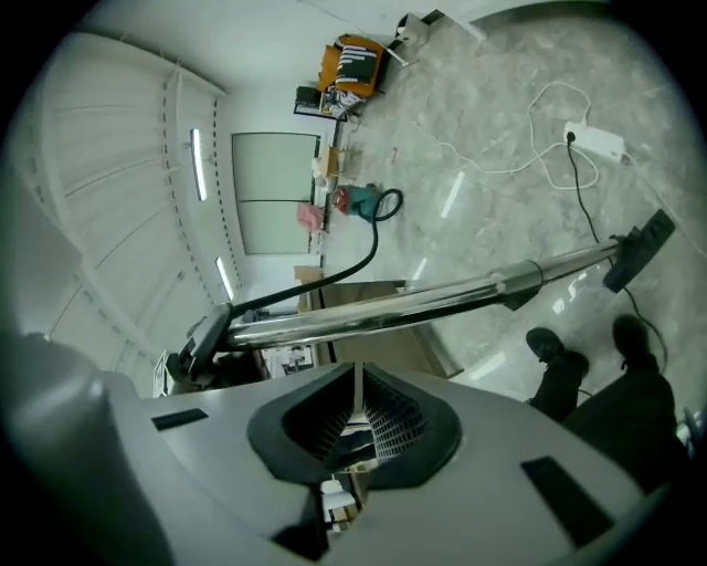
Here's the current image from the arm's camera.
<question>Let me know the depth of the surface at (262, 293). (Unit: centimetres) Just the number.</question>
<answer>579.9</answer>
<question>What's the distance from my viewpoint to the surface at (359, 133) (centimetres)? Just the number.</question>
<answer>204.9</answer>
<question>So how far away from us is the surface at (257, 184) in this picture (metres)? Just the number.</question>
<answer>3.637</answer>
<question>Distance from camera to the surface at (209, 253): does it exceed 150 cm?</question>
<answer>yes</answer>
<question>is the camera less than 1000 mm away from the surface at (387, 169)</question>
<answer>no</answer>
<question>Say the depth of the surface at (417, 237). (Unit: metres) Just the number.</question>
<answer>1.142</answer>
